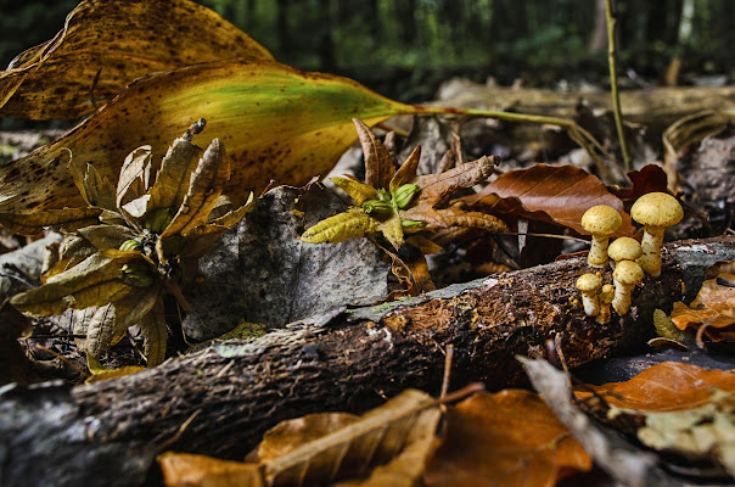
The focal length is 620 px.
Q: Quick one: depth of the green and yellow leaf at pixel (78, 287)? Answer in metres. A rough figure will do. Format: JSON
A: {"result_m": 0.16}
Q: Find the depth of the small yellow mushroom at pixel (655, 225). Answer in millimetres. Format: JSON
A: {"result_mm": 168}
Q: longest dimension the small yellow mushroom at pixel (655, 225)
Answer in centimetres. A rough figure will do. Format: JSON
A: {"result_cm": 2}
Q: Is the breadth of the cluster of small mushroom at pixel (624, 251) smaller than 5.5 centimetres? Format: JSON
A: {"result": true}
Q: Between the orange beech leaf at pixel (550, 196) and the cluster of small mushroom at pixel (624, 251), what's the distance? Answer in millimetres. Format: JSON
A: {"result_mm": 46}
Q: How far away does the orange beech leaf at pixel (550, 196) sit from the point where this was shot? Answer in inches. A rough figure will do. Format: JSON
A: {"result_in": 8}
